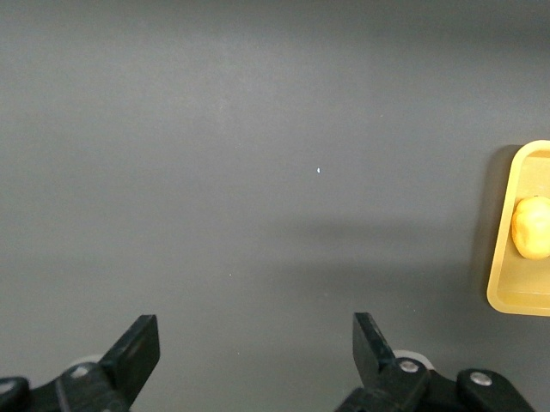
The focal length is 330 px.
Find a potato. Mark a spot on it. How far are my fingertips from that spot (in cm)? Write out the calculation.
Where the fingertips would meet: at (256, 335), depth ≈ 16.4 cm
Potato: at (532, 228), depth ≈ 46.9 cm
Forward = object depth - fingertip depth = 46.9 - 16.4 = 30.5 cm
Right of the fingertips ≈ 37.2 cm
Down from the fingertips ≈ -3.5 cm
Distance = √(forward² + right² + down²) = √(30.5² + 37.2² + (-3.5)²) = 48.2 cm
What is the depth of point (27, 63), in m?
0.496
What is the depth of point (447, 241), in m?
0.521
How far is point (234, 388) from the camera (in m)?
0.585
